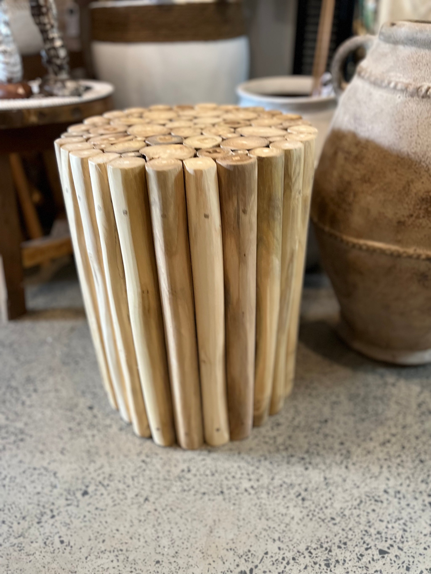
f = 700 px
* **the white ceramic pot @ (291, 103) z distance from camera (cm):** 150
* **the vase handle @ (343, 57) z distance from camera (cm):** 138
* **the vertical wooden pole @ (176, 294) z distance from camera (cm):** 111
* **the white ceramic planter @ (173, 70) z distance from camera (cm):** 176
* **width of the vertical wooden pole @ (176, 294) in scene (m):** 0.05
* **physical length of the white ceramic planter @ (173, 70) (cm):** 39
